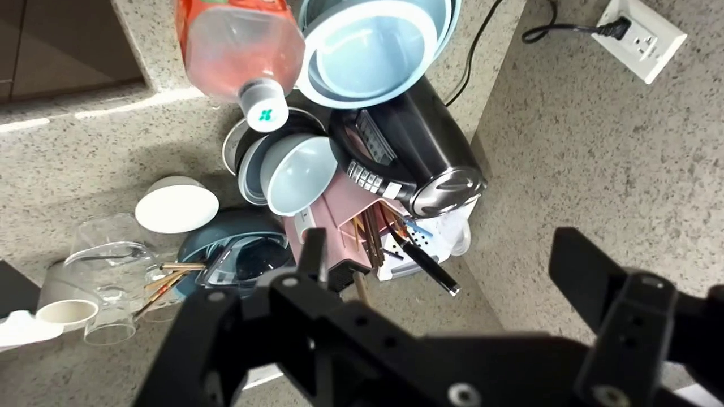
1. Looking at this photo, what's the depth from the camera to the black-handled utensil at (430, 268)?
72.4 cm
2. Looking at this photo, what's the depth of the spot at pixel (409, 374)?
7.4 cm
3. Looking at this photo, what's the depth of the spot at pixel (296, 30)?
32.2 cm
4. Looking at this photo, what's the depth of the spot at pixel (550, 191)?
77.0 cm
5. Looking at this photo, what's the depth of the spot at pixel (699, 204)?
52.0 cm
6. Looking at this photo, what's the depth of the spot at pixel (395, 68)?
59.3 cm
